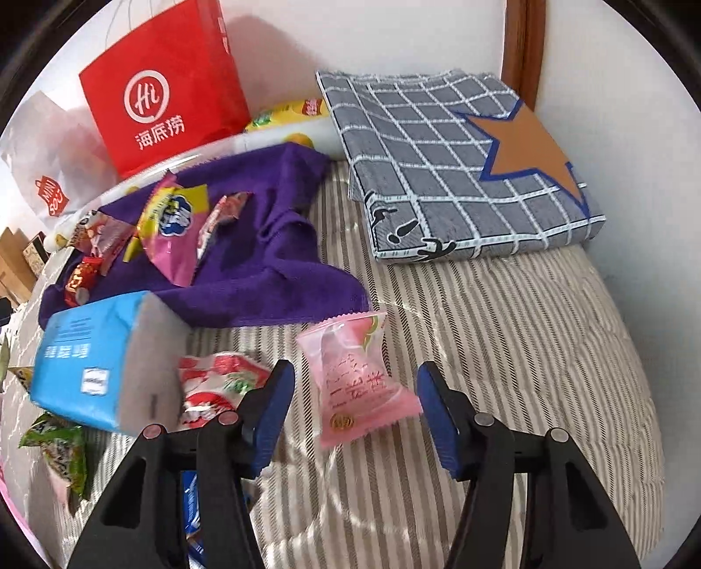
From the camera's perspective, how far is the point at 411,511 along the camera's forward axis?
10.4cm

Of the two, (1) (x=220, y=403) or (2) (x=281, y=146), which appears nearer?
(1) (x=220, y=403)

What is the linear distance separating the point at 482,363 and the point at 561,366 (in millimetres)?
65

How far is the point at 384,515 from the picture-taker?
103 mm

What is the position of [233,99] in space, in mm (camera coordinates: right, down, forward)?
(-175, -284, 280)

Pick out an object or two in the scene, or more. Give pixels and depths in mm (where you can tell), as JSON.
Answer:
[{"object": "blue tissue pack", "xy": [92, 350]}, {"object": "red-and-white packet", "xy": [219, 381], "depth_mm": 130}, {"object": "pink packet", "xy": [355, 385], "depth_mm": 100}, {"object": "green snack", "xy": [57, 447]}, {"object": "folded checked cloth", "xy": [460, 166], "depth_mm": 219}]

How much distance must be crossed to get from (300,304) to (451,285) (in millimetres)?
106

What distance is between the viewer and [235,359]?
0.145 metres

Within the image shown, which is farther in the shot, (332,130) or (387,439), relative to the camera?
(332,130)

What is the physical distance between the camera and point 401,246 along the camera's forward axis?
168 millimetres

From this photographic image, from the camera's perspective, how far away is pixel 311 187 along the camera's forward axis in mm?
248

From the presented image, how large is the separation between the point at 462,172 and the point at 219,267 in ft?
0.743

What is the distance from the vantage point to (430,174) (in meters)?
0.202

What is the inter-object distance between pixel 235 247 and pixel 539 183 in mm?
293

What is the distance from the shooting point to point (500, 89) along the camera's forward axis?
0.810ft

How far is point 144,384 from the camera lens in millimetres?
109

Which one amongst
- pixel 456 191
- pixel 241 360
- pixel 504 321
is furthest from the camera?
pixel 456 191

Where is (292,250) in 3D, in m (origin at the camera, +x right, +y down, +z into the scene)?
(-0.041, -0.030, 0.167)
